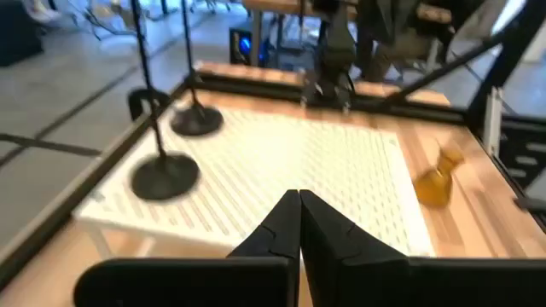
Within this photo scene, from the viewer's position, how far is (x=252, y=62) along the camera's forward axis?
7.508 feet

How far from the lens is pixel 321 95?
72.1cm

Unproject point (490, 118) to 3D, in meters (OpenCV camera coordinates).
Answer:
(0.528, -0.094, 0.670)

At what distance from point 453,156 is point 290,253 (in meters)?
0.502

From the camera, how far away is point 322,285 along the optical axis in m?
0.074

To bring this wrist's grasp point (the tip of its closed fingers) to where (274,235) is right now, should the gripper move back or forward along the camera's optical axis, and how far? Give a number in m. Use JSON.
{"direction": "back", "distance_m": 0.041}

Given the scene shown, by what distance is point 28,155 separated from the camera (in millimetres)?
1891

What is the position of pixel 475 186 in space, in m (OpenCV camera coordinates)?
(0.406, 0.060, 0.553)

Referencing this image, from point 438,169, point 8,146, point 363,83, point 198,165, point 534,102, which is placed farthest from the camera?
point 534,102

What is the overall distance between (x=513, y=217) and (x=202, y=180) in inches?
21.53

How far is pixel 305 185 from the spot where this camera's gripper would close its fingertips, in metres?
0.201

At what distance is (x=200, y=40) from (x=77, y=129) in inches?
92.21

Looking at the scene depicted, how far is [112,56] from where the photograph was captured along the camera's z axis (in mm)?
3421

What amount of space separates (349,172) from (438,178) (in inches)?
10.04

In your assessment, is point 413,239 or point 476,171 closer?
point 413,239

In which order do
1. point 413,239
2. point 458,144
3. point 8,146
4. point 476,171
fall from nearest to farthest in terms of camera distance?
point 413,239 < point 476,171 < point 458,144 < point 8,146

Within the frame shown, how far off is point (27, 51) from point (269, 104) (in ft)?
12.884

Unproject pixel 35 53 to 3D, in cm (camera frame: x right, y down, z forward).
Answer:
(-287.3, -124.0, 327.6)

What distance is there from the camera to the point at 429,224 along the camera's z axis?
0.463 m

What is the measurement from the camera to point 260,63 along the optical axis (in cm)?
237.4

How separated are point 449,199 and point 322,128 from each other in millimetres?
294

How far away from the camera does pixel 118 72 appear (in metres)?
3.097

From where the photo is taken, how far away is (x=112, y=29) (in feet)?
12.935

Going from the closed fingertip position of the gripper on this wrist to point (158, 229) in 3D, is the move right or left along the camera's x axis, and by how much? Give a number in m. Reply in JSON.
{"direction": "left", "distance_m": 0.116}

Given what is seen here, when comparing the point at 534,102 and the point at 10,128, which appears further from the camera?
the point at 534,102

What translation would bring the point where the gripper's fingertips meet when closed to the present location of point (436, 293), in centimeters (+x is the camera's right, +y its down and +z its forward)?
(1.1, -0.1, -7.4)

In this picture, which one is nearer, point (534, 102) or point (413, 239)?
point (413, 239)
